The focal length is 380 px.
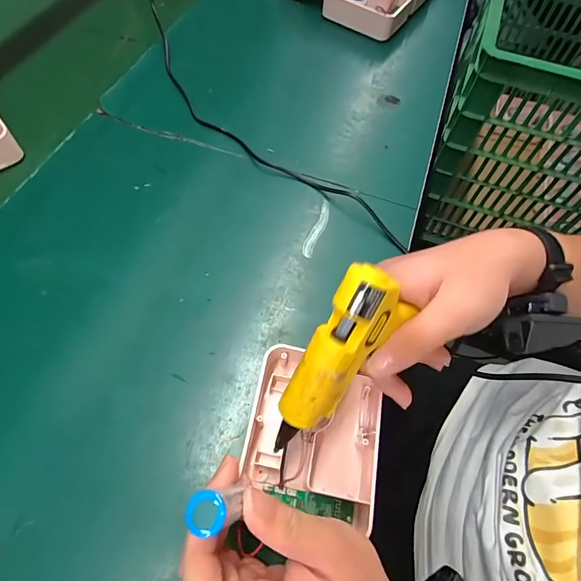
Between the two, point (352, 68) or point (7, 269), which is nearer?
point (7, 269)

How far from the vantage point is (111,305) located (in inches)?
14.98

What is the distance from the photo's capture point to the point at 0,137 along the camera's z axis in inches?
16.96

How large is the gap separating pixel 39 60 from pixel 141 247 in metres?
0.448

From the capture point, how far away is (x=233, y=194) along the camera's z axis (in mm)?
446

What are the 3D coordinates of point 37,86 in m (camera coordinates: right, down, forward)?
(-0.414, -0.334, 0.606)

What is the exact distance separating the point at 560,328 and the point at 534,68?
0.377 meters

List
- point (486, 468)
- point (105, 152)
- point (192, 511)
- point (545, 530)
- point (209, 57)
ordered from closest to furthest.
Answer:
1. point (192, 511)
2. point (545, 530)
3. point (486, 468)
4. point (105, 152)
5. point (209, 57)

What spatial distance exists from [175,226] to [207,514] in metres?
0.310

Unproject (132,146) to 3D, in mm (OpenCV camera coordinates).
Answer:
(-197, -180, 467)

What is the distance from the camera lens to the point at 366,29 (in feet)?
1.971

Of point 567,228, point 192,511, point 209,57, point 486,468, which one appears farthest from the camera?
point 567,228

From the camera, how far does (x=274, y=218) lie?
437mm

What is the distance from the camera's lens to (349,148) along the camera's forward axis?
503 mm

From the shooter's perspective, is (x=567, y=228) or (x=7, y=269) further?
(x=567, y=228)

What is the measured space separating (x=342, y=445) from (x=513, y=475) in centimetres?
16.2

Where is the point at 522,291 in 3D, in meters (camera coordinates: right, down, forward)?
(0.183, 0.000, 0.305)

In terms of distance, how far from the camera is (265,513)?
0.210 meters

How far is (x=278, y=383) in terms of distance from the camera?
0.337 meters

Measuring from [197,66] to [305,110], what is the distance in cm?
16.8

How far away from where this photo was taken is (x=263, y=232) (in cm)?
42.7

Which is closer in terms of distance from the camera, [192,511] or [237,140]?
[192,511]

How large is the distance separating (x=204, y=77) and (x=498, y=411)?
56.6cm
